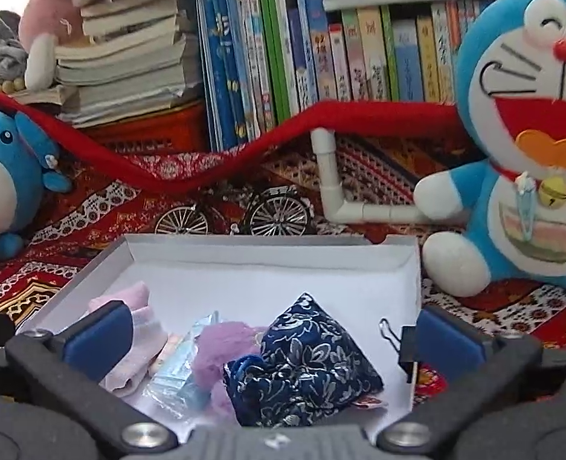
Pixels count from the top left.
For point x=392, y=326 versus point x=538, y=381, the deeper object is point x=392, y=326.
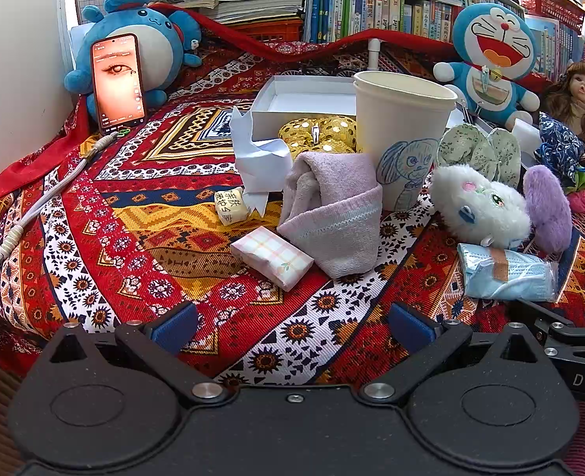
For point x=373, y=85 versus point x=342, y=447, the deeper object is point x=373, y=85.
